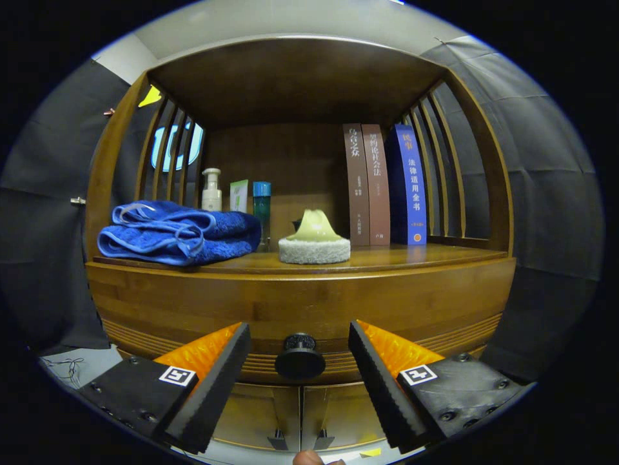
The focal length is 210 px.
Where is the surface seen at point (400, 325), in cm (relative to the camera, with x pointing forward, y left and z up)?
(16.2, -8.4, -9.5)

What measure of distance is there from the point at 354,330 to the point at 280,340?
0.232 feet

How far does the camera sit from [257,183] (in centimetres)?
41.0

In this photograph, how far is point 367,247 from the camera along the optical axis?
0.342 meters

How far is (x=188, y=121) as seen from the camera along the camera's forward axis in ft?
1.284

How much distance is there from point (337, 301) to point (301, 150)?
1.538 feet

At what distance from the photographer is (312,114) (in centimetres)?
46.6

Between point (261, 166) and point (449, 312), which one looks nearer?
point (449, 312)

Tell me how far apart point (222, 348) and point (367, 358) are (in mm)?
82

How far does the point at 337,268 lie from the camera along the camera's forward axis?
0.173m

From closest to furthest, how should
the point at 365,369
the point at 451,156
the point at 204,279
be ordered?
the point at 365,369 → the point at 204,279 → the point at 451,156

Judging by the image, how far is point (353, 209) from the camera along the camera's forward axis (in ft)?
1.201

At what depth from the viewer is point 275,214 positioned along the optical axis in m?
0.517

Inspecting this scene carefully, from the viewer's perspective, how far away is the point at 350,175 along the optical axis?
0.364m

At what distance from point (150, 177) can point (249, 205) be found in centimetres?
22.9

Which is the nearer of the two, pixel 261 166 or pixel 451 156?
pixel 451 156

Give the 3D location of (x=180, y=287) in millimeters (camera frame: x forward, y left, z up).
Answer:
(151, 110, -53)
